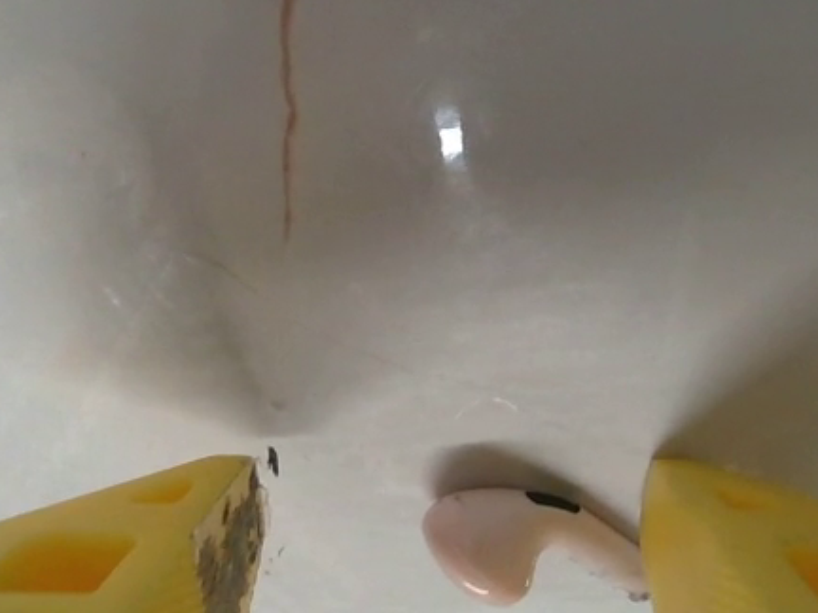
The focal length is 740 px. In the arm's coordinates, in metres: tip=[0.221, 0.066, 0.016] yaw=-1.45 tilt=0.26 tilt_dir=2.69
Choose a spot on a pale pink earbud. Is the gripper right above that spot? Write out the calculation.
Pale pink earbud: at (489, 534)
Where the gripper would land: (451, 493)
Offset right in the image ~ 0.006 m
Offset up in the image ~ -0.001 m
Image right, in the arm's axes = (cos(yaw), sin(yaw)) = (cos(-1.45), sin(-1.45)) = (0.121, -0.993)
Image up, in the arm's axes = (-sin(yaw), cos(yaw)) = (0.993, 0.121)
Move = offset right * image right + offset up * image up = 0.006 * (0.121, -0.993) + (-0.001) * (0.993, 0.121) = (0.000, -0.006) m
Goal = tip + move = (0.221, 0.066) + (0.000, -0.006) = (0.221, 0.060) m
Length of the move = sqrt(0.000**2 + (-0.006)**2) = 0.006 m
Lined up (within 0.02 m)? 0.006 < 0.02, so yes
